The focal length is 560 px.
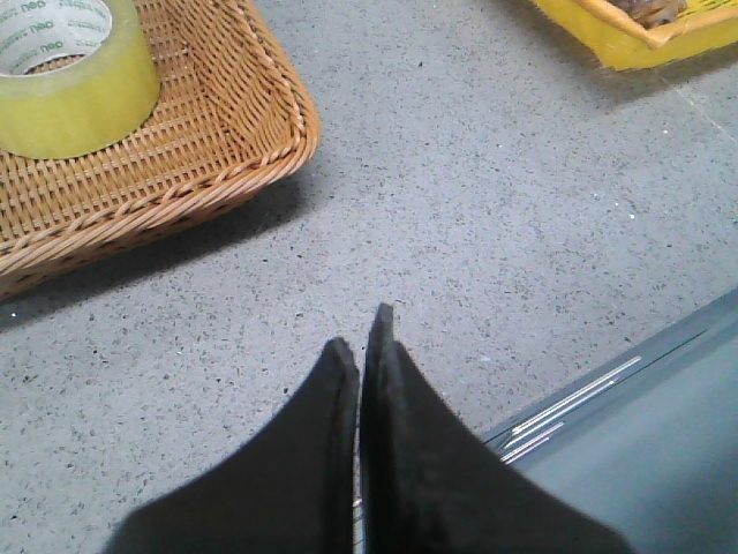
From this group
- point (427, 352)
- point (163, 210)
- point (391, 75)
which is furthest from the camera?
point (391, 75)

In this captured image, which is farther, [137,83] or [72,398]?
[137,83]

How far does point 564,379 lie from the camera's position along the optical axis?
29.4 cm

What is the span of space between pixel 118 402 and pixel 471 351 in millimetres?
180

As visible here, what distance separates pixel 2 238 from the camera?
313 millimetres

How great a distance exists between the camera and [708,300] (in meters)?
0.321

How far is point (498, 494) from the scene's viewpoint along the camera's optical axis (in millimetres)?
63

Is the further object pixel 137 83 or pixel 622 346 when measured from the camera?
pixel 137 83

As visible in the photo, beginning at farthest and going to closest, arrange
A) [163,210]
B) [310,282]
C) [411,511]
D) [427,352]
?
1. [310,282]
2. [427,352]
3. [163,210]
4. [411,511]

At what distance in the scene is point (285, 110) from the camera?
30.3 centimetres

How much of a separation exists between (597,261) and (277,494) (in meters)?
0.307

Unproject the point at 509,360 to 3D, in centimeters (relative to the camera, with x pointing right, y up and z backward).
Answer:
(7.3, -5.7, -29.8)

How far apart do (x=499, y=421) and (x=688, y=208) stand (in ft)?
0.620

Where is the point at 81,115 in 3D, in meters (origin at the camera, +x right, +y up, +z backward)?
(-0.163, 0.076, -0.321)

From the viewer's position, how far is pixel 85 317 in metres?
0.303

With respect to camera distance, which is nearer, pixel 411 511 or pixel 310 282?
pixel 411 511

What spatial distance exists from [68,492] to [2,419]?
5.2 centimetres

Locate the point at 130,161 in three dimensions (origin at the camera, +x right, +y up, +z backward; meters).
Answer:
(-0.145, 0.055, -0.344)

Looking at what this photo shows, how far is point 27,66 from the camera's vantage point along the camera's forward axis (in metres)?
0.368

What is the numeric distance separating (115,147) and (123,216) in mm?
112

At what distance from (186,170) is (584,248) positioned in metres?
0.242

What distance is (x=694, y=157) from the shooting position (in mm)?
378

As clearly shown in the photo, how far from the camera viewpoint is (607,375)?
0.975 feet
